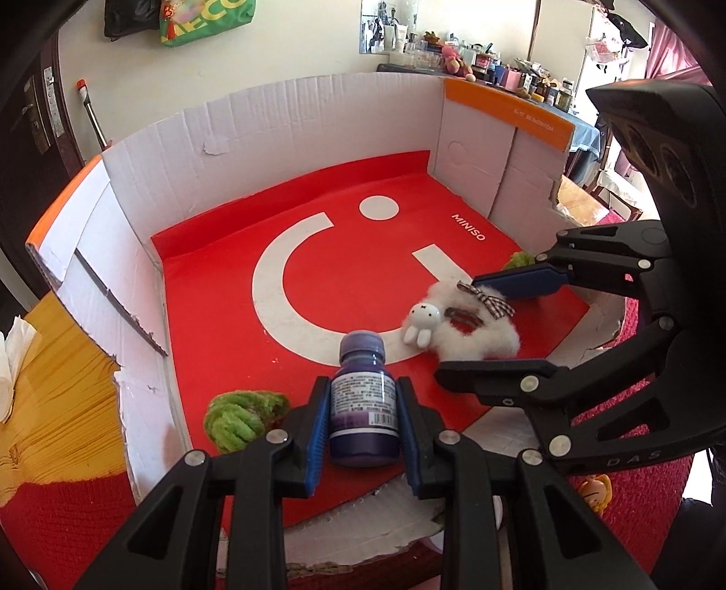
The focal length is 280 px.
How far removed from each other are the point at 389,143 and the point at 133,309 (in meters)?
0.22

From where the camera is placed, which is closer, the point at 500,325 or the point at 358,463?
the point at 358,463

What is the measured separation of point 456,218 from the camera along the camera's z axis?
0.20 m

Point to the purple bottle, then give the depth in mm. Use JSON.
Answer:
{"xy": [363, 404], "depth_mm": 97}

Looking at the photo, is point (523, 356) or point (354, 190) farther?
point (354, 190)

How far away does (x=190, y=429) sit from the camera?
0.11m

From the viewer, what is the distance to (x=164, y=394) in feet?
0.37

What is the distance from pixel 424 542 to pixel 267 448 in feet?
0.26

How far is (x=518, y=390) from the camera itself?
0.09 metres

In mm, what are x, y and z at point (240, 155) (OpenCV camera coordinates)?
(-84, -108, 153)

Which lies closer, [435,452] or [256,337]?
[435,452]

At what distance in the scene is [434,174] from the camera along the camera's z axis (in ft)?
0.79

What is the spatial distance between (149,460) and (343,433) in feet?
0.26

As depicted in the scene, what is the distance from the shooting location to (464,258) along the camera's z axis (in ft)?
0.59

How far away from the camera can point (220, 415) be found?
0.09 m

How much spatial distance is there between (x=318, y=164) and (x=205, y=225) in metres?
0.10

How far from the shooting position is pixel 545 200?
0.15 meters

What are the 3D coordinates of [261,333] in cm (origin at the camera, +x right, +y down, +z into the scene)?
(-5.5, 1.0, 14.3)
